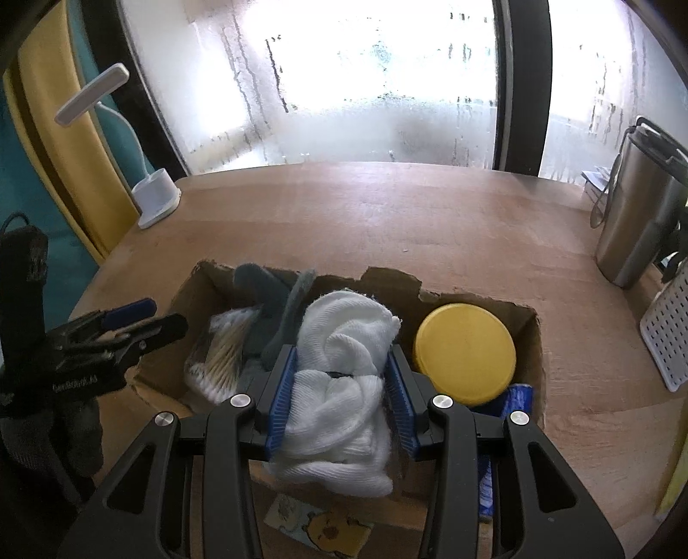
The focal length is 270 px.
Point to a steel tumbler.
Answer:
[637,215]

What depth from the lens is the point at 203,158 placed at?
56.7cm

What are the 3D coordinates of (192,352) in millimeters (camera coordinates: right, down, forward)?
(-125, 61, 194)

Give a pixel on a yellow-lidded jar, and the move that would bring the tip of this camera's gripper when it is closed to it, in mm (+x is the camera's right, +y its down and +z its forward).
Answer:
(465, 353), offset (61, 0, -10)

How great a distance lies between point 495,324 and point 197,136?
69.6 centimetres

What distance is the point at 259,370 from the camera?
16.3 cm

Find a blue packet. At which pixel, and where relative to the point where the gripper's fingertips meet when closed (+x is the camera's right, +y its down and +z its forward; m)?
(518,398), offset (0.090, 0.023, -0.026)

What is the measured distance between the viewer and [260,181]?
1.413 feet

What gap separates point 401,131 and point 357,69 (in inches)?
5.40

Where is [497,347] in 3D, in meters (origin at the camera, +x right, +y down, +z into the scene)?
(0.082, 0.035, 0.118)

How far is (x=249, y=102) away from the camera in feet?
1.376

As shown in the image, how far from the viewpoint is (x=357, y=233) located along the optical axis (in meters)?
0.298

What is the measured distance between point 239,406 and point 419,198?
0.319 meters

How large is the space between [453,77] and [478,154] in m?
0.150

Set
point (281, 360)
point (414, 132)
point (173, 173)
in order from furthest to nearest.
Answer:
point (173, 173) > point (414, 132) > point (281, 360)

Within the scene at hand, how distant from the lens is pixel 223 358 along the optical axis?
17.3 cm

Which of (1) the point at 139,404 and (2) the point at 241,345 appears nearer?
(2) the point at 241,345

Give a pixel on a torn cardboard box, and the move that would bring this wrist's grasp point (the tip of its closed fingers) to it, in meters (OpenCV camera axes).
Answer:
(482, 299), offset (0.080, -0.026, 0.007)

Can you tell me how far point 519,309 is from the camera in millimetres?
128

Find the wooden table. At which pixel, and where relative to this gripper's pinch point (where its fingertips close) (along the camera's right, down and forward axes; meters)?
(387, 224), offset (0.053, -0.102, 0.170)

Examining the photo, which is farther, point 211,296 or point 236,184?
point 236,184

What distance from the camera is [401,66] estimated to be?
30.9 cm

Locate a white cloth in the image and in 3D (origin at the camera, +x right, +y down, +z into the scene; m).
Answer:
[344,344], at (0.002, 0.025, 0.104)
